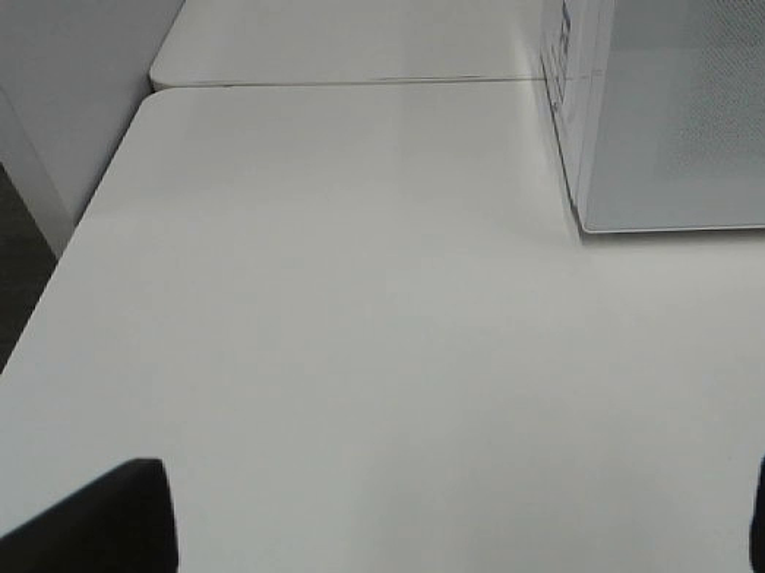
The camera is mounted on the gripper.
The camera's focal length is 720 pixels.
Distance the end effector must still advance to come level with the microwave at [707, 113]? 348 millimeters
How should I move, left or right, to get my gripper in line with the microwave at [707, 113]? right
